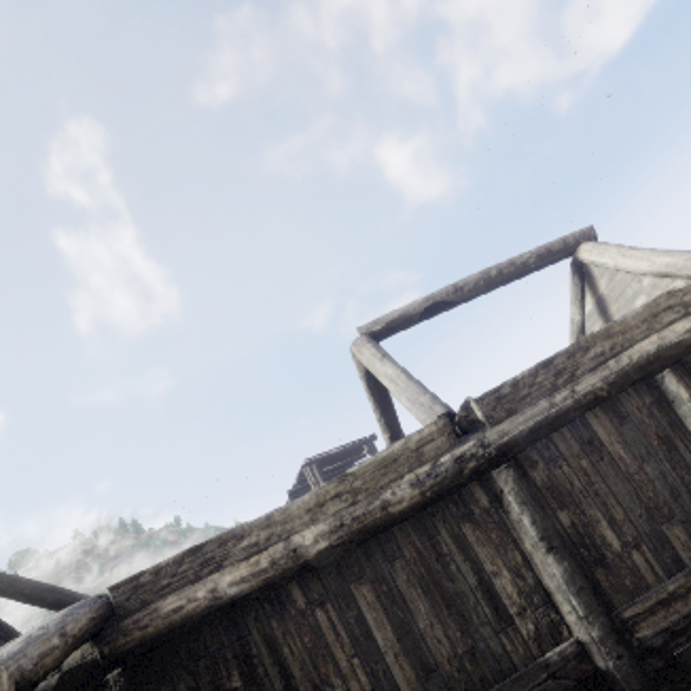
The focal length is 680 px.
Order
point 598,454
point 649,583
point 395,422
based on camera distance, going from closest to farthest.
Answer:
point 649,583 → point 598,454 → point 395,422

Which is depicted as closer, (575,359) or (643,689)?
(643,689)

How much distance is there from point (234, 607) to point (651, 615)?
4.60m

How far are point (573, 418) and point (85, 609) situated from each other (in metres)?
5.78

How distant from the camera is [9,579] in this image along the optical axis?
42.6 feet

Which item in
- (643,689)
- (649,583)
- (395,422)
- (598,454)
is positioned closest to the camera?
(643,689)

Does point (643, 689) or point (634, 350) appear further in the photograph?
point (634, 350)

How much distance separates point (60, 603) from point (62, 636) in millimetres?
7835

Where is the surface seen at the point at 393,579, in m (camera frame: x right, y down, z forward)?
(0.55, 2.66, 7.32)

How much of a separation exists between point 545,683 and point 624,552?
5.56 ft

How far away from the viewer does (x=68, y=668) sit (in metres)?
7.12

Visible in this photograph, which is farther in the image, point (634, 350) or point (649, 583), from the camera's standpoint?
point (634, 350)

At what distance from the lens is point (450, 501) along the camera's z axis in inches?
300

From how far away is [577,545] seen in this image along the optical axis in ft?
23.7

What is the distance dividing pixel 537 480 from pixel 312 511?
263cm

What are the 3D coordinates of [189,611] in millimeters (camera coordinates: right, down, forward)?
(-1682, 2932, 7253)

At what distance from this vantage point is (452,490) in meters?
7.62

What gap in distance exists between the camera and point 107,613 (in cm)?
741

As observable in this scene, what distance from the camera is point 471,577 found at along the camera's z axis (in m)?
7.22

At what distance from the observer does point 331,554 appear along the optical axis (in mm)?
7453

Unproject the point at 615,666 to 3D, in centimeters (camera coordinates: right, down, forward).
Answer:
(286, 340, 657)

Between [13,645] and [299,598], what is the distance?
9.33 feet

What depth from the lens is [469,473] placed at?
7.62 metres
